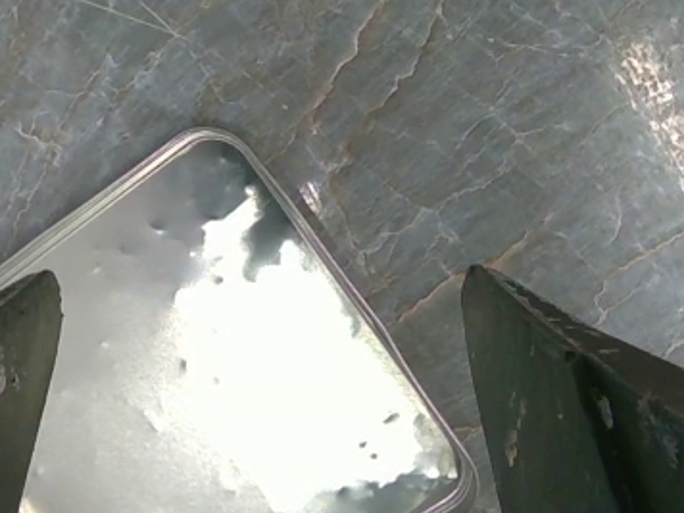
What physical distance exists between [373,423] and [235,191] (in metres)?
0.11

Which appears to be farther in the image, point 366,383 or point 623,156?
point 366,383

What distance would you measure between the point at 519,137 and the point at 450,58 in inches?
1.53

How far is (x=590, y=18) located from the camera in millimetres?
273

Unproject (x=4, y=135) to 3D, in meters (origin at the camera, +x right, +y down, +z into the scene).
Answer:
(-0.138, -0.049, 0.294)

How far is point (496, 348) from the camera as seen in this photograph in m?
0.13

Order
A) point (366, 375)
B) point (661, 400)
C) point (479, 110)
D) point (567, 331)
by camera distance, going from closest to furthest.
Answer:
point (661, 400) < point (567, 331) < point (479, 110) < point (366, 375)

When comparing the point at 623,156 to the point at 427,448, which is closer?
the point at 623,156

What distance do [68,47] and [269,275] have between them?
0.399 ft

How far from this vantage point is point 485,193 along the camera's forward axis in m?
0.29

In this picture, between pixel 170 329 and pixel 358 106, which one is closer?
pixel 358 106

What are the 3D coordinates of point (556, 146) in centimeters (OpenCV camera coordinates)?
(7.8, -4.1, 28.3)

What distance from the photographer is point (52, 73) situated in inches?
11.35

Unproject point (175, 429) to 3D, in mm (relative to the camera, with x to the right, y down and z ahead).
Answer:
(-69, 71, 313)

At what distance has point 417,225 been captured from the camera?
292 millimetres

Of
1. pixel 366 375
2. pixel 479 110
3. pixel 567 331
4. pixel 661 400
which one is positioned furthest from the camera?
pixel 366 375

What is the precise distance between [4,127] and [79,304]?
0.08 m

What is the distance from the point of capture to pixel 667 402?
8.6cm

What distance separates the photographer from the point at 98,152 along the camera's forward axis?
0.29 meters

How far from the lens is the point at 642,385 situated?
0.300 ft

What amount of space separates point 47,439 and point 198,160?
5.45 inches

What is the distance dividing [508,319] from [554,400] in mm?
21

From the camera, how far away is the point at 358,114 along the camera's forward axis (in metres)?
0.28
